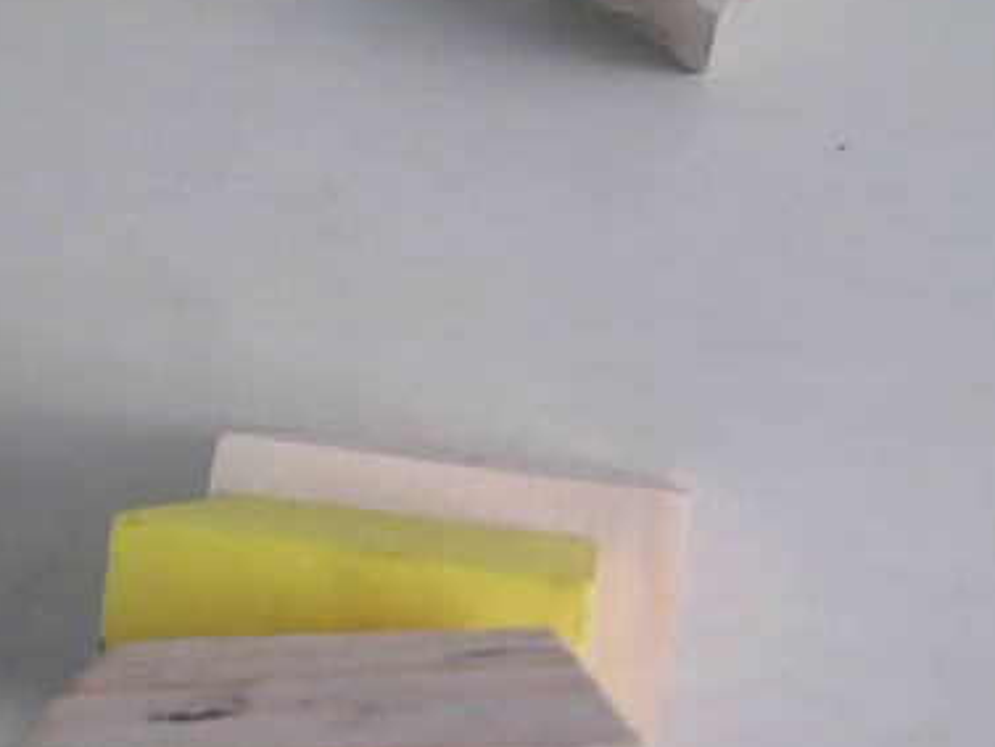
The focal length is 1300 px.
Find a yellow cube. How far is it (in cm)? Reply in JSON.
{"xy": [225, 566], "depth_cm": 16.2}
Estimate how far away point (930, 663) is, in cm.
27.2
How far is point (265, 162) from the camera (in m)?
0.29
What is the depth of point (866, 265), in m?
0.27
